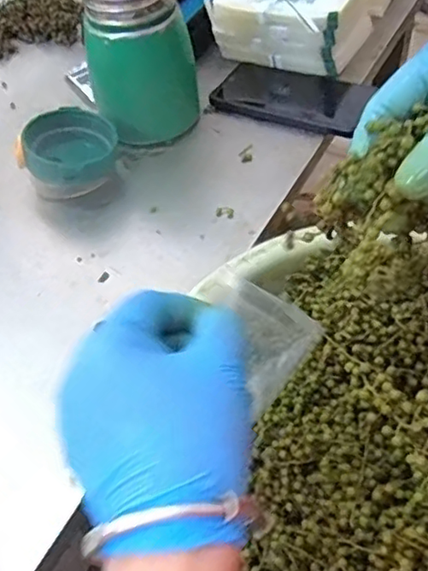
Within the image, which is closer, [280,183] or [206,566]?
[206,566]

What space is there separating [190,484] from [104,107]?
454 mm

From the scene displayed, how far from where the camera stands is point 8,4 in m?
0.779

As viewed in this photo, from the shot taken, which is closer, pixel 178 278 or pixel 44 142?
pixel 178 278

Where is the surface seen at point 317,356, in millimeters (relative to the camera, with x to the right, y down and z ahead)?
(66, 46, 387)

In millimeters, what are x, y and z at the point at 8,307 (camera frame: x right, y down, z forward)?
(-174, 18, 503)

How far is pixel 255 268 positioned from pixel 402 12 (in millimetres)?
471

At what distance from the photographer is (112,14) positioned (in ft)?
1.729

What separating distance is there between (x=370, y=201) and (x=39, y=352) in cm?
30.0

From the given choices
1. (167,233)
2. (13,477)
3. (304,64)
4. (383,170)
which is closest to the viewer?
(383,170)

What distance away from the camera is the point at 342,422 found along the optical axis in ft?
1.166

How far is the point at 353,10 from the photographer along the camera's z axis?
65.6 cm

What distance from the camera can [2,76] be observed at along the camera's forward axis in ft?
2.341

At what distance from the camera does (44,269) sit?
20.54 inches

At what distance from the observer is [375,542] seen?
1.030 ft

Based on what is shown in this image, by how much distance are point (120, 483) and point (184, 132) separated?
461 mm

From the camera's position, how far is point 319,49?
24.67 inches

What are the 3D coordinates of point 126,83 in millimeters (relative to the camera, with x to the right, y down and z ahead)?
(-83, -190, 559)

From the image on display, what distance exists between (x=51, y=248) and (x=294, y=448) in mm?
294

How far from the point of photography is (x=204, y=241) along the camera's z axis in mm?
526

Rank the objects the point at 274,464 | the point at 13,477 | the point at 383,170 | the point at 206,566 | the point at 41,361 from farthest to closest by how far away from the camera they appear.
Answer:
1. the point at 41,361
2. the point at 13,477
3. the point at 274,464
4. the point at 383,170
5. the point at 206,566

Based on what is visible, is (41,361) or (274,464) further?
(41,361)

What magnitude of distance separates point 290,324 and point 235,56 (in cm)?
49.3
